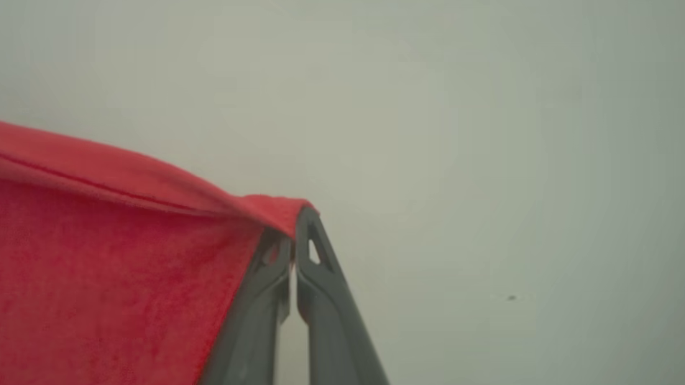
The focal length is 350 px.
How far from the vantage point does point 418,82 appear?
34.4cm

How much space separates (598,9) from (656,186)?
17.3 cm

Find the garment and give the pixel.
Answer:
[25,269]

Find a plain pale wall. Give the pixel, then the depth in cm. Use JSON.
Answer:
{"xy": [492, 67], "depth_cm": 34.3}

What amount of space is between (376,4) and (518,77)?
0.148 meters

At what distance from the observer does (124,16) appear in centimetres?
32.7

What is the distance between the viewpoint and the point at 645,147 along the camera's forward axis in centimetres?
34.7

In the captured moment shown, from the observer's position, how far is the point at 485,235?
1.179ft

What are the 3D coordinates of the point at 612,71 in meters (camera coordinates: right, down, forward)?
(0.247, -0.111, 0.342)

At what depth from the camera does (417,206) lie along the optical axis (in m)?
0.356

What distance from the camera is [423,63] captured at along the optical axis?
343mm

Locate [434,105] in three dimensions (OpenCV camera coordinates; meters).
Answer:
(0.086, -0.082, 0.346)

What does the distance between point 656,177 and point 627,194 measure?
0.031m

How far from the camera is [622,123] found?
1.134 ft

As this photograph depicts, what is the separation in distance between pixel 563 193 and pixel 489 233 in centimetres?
7.6

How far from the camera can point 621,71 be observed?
0.342 metres
